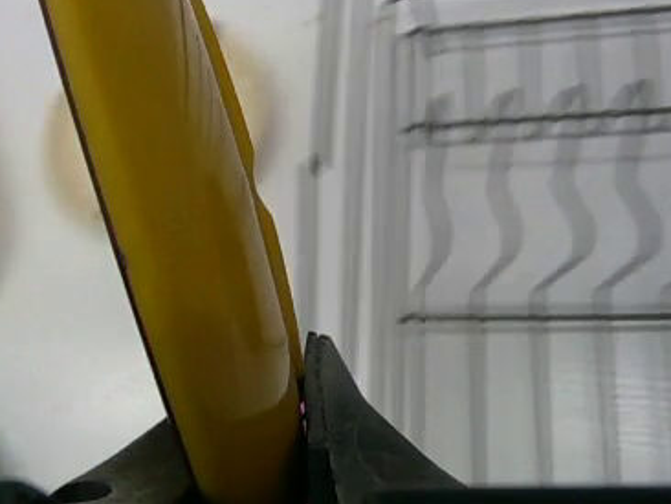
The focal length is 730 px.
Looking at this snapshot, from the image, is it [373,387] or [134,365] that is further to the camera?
[134,365]

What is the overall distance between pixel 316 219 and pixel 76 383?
0.17 meters

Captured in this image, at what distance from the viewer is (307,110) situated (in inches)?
17.74

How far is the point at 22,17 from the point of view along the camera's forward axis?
0.53 meters

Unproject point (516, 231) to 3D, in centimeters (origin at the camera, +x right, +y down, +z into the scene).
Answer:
(9.8, -1.1, 40.0)

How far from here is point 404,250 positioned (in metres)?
0.41

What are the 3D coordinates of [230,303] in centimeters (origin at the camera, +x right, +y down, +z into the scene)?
(-1.2, 0.6, 8.1)

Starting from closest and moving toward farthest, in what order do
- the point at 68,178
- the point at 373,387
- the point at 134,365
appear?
the point at 373,387, the point at 134,365, the point at 68,178

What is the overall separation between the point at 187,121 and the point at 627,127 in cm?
37.6

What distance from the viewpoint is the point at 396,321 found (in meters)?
0.40

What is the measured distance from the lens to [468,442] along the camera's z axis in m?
0.37

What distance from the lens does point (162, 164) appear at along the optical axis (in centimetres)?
7.2

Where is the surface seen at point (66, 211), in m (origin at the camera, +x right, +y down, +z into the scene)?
(-0.176, -0.026, 0.467)

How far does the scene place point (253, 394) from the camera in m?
0.09

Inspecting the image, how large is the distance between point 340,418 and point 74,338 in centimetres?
37.7

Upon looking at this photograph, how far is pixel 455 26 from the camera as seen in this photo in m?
0.45

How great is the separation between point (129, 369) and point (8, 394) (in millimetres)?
82

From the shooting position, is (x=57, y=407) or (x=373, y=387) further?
(x=57, y=407)

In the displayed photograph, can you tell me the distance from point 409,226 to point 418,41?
4.74 inches

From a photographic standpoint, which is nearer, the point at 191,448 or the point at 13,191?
the point at 191,448

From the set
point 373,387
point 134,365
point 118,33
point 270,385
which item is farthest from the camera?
point 134,365

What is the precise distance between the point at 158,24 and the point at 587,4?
413mm

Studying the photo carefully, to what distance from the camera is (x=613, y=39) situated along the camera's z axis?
0.42 m
